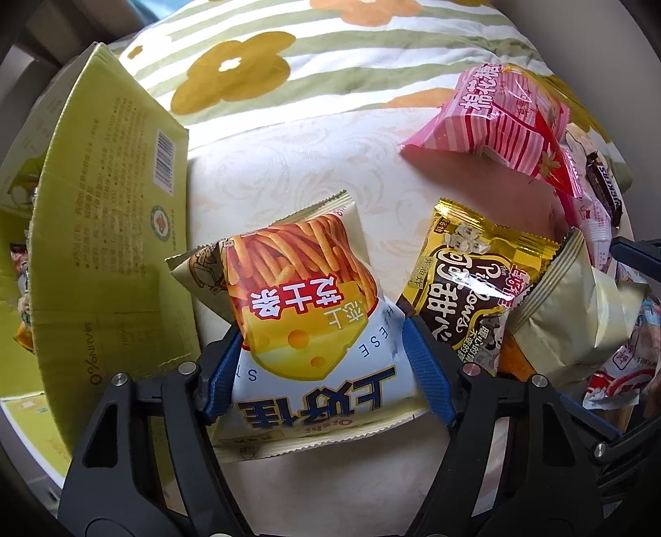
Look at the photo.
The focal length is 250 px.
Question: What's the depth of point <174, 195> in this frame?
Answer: 0.142 m

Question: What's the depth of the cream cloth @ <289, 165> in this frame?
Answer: 0.160 m

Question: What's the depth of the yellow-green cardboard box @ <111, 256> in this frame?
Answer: 0.079 m

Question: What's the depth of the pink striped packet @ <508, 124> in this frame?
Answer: 0.105 m

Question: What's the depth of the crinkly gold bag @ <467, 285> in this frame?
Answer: 0.106 m

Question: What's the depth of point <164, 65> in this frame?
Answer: 0.400 m

